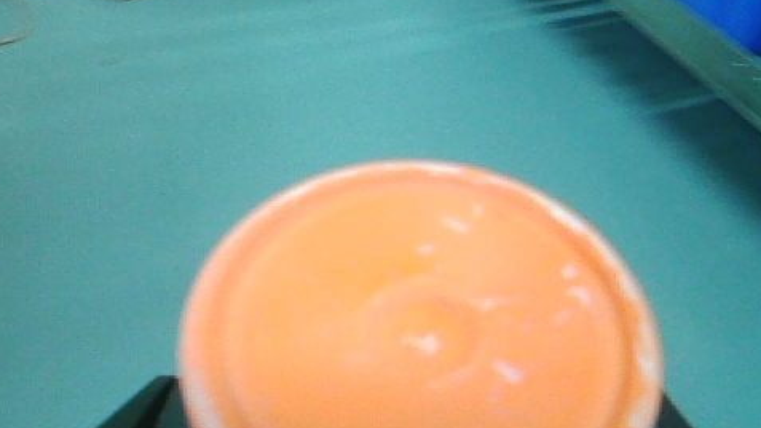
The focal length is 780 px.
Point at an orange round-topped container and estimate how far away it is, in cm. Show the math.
Position in the image: (421, 361)
Endpoints: (182, 389), (661, 389)
Apparent size = 661 - 182 = 479 px
Real size ≈ 5.4 cm
Depth = focal length * real size / apparent size = 780 * 5.4 / 479 = 8.8 cm
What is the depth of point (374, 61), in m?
2.125
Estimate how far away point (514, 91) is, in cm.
204.8
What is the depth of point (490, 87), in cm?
206.2
